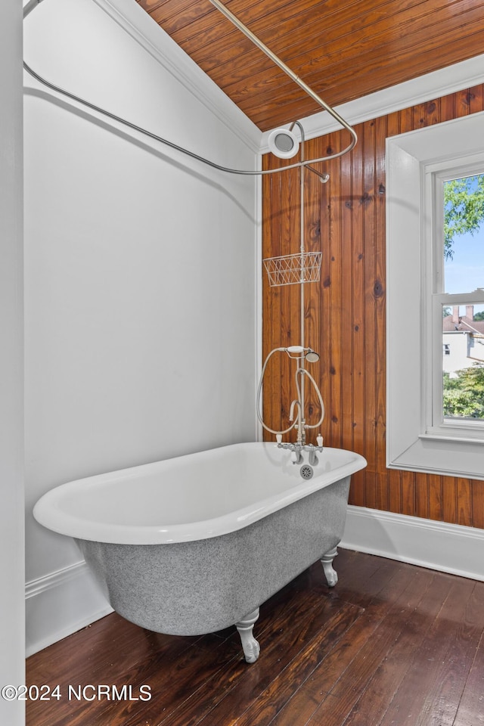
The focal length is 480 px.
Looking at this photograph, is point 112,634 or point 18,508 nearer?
point 18,508

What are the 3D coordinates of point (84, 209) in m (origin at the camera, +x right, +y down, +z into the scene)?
(-0.68, -0.66, 2.05)

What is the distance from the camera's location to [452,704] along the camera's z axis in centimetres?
146

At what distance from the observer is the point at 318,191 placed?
2877 millimetres

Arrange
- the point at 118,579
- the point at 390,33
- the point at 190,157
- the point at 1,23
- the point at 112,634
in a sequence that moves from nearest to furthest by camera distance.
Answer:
the point at 1,23 < the point at 118,579 < the point at 112,634 < the point at 390,33 < the point at 190,157

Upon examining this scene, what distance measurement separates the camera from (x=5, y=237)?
0.52 m

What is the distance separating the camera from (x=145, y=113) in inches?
92.9

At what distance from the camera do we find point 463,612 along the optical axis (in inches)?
79.4

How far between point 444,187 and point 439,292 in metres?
0.56

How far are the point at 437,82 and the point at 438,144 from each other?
1.01ft

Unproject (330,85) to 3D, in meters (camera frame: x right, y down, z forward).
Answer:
(0.48, -1.52, 2.62)

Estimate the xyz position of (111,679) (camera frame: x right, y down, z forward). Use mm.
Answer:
(-430, 1044, 1574)

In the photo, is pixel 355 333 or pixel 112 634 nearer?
pixel 112 634

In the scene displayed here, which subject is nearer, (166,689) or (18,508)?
(18,508)

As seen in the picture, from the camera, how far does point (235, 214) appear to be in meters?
2.96

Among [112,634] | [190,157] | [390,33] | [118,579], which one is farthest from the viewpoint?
[190,157]

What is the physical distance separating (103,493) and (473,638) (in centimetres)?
153

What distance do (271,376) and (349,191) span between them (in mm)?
1213

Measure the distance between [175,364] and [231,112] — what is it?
159 centimetres

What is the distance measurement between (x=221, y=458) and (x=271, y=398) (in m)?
0.69

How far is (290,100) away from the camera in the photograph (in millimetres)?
2768

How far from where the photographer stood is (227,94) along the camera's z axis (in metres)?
2.80

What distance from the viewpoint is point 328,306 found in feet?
9.27
